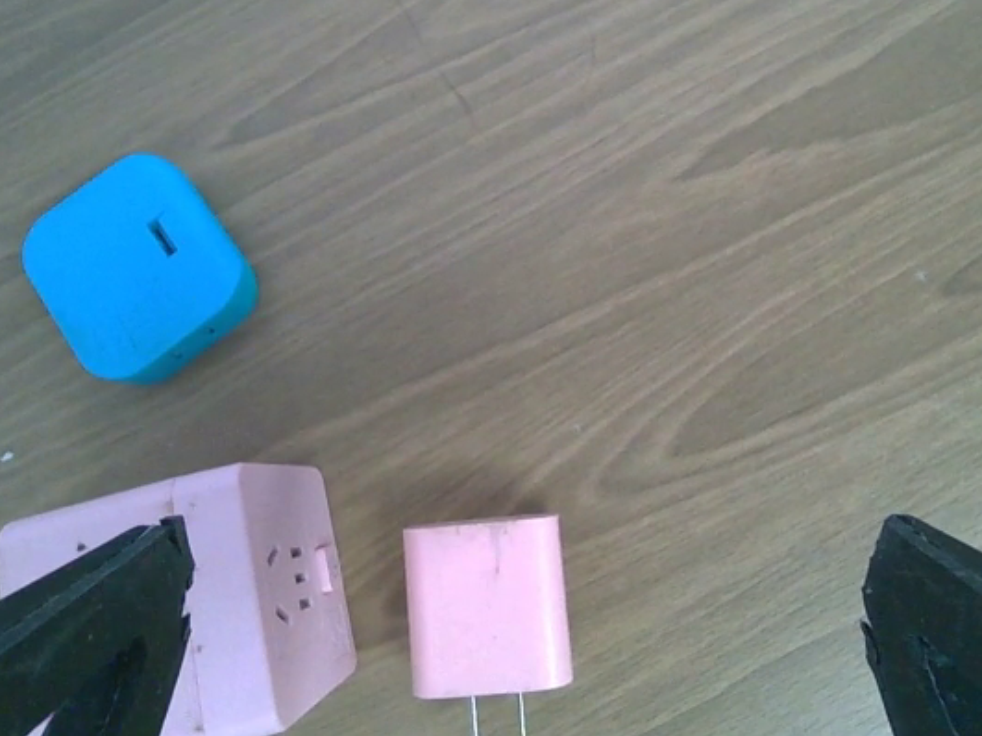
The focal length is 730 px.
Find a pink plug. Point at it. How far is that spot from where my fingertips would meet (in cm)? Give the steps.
Where the fingertips would meet: pixel (524, 567), depth ~ 9.5 cm
Pink plug: pixel (487, 596), depth ~ 18.4 cm
Ahead = object depth - fingertip depth = 18.4 - 9.5 = 8.9 cm
Right of the fingertips ~ -0.9 cm
Down from the fingertips ~ 3.9 cm
Total distance = sqrt(ahead**2 + right**2 + down**2) = sqrt(8.9**2 + (-0.9)**2 + 3.9**2) = 9.8 cm
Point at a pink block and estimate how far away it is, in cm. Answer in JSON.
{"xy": [269, 651], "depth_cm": 15.6}
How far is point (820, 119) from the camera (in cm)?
23.8
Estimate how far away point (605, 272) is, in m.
0.231
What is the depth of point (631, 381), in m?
0.222
